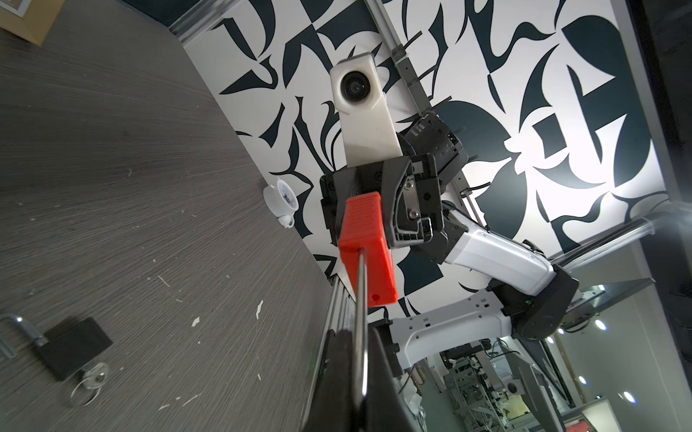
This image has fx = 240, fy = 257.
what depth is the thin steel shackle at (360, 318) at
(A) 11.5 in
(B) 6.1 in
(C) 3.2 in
C
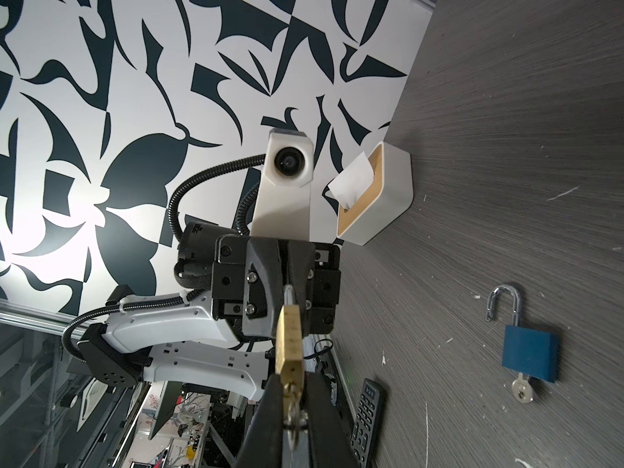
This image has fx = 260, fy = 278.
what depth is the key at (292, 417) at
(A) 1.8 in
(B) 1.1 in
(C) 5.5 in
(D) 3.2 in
D
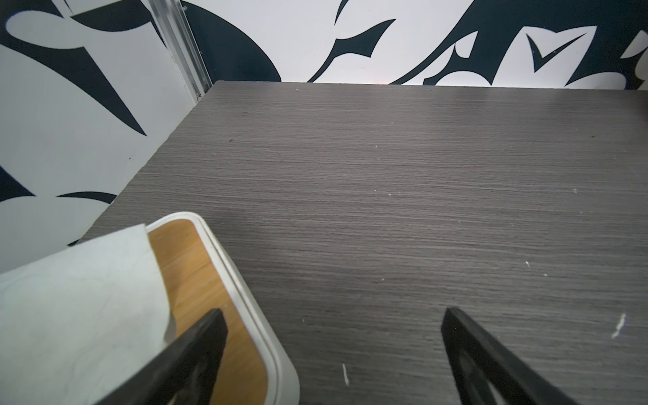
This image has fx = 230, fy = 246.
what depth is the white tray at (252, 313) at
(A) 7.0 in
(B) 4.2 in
B
